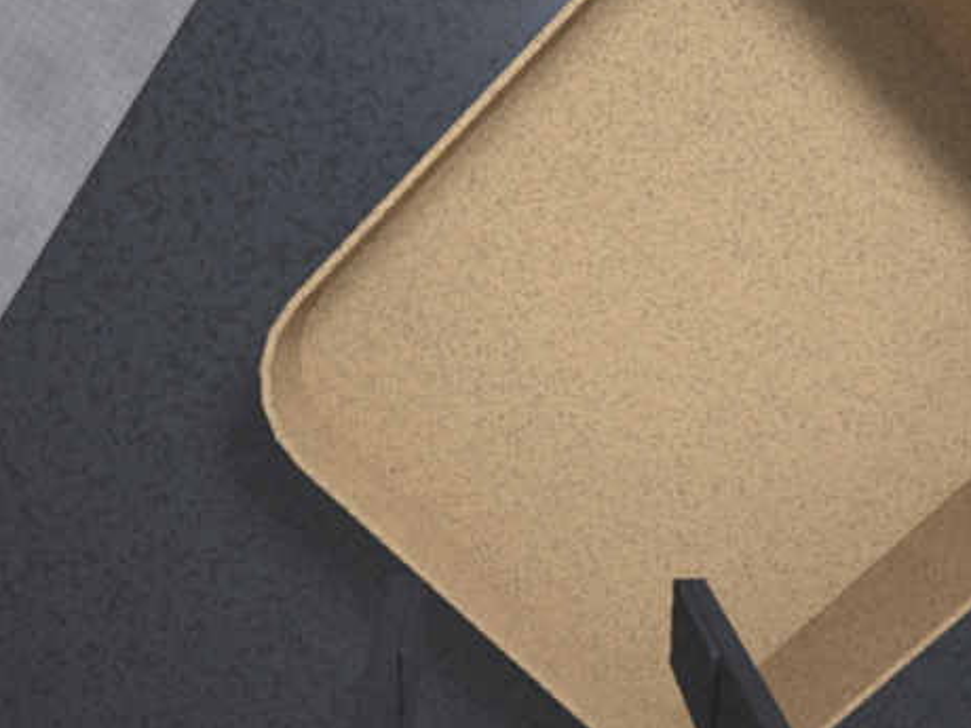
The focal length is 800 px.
> Pick whichever of the tray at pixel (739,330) and the spot at pixel (889,288) is closer to the fingertips.
Options: the tray | the spot at pixel (889,288)
the tray
> Could you tell me the side and height adjustment to line the gripper up with the spot at pixel (779,13)?
Options: 73 millimetres to the left, then 126 millimetres down | 73 millimetres to the right, then 126 millimetres down | 73 millimetres to the left, then 126 millimetres up | 73 millimetres to the right, then 126 millimetres up
73 millimetres to the right, then 126 millimetres up
> Across and up/down, how far is the spot at pixel (85,207) from where the TCP is pointing?
Options: 133 millimetres to the left, then 71 millimetres down | 133 millimetres to the right, then 71 millimetres down | 133 millimetres to the right, then 71 millimetres up | 133 millimetres to the left, then 71 millimetres up
133 millimetres to the left, then 71 millimetres up
> How far away along the pointing direction is the spot at pixel (85,207) from the gripper fingertips?
Options: 80 millimetres | 56 millimetres | 115 millimetres | 164 millimetres
115 millimetres
